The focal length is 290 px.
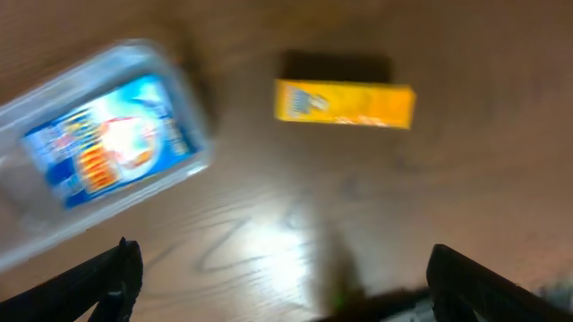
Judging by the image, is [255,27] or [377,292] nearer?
[255,27]

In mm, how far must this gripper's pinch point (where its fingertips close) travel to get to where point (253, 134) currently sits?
283

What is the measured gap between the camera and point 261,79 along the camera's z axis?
35.3 centimetres

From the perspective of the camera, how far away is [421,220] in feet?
1.296

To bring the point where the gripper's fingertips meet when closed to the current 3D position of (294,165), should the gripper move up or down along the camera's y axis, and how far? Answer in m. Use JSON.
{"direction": "up", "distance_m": 0.027}

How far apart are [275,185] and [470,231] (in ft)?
0.914

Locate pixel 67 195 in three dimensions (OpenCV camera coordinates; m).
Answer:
(-0.260, 0.043, 0.346)

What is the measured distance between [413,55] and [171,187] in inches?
13.60

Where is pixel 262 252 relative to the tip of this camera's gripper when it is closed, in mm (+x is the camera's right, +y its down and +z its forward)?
(-29, 94, 306)

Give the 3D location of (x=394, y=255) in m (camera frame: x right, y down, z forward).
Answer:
(0.155, 0.134, 0.406)

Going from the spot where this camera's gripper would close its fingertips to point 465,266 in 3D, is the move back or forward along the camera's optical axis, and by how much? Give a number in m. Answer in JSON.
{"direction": "back", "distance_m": 0.017}

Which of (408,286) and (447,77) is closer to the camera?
(447,77)

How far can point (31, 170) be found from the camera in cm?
37.3

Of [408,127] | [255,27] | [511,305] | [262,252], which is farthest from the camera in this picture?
[262,252]

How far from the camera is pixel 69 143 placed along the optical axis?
33.3cm

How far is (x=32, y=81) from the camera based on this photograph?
1.147ft

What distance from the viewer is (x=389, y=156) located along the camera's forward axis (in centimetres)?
37.5

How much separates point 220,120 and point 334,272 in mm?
261

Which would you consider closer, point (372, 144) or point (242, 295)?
point (372, 144)

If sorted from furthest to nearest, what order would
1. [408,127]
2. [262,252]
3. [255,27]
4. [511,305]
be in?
[262,252] → [408,127] → [255,27] → [511,305]

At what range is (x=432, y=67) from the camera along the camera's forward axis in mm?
351

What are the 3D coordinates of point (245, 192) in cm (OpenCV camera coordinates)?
(-5.0, 4.3, 38.3)

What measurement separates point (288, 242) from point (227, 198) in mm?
104

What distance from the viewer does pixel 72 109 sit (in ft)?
1.072

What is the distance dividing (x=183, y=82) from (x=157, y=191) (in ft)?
0.479

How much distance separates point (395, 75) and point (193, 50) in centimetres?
24.5

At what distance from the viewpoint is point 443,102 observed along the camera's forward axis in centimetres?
36.1
